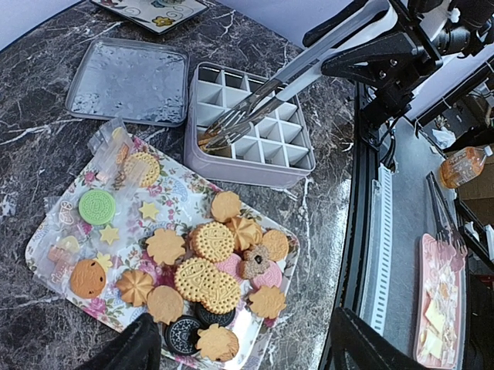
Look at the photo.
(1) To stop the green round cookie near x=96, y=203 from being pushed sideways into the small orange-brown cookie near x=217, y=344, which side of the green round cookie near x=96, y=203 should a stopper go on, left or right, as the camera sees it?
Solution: Right.
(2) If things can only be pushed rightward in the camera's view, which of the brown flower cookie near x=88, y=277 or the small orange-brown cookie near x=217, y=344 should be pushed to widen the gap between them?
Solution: The small orange-brown cookie.
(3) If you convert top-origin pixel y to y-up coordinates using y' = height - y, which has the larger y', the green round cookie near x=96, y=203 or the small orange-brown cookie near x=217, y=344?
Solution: The green round cookie.
